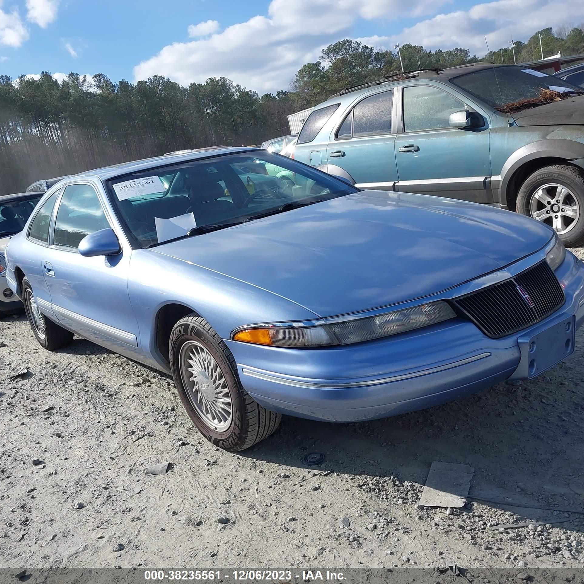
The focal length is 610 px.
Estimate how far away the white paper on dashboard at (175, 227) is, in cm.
366.6
